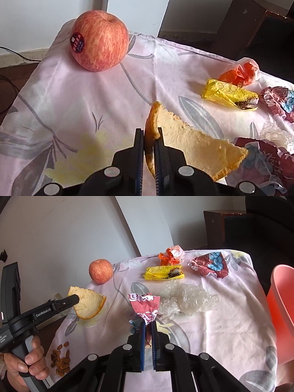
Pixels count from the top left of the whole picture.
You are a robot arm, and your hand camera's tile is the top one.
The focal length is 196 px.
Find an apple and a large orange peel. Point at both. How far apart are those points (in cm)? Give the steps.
Apple: at (100, 41), depth ≈ 22.5 cm
Large orange peel: at (195, 149), depth ≈ 14.5 cm
Gap across the image ≈ 14.0 cm
Depth gap = 22.5 − 14.5 = 8.0 cm
Straight-line distance = √(gap across the image² + depth gap²) = √(14.0² + 8.0²) = 16.1 cm
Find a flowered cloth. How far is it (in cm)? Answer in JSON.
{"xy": [87, 98], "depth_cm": 23.0}
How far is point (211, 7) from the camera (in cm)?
123.2
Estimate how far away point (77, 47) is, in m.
0.230
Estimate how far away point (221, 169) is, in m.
0.133
